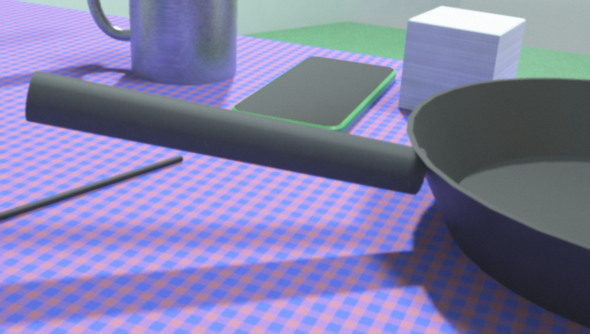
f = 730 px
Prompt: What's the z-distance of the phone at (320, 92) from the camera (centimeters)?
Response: about 51.6 cm

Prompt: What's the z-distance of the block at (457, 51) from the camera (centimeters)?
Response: about 48.3 cm

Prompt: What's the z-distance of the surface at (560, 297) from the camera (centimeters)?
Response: about 28.1 cm

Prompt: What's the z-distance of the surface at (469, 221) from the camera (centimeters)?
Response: about 29.8 cm

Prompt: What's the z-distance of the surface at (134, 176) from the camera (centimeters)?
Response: about 38.8 cm

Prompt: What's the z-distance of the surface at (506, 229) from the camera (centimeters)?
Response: about 27.5 cm

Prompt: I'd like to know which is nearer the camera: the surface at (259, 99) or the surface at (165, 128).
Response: the surface at (165, 128)

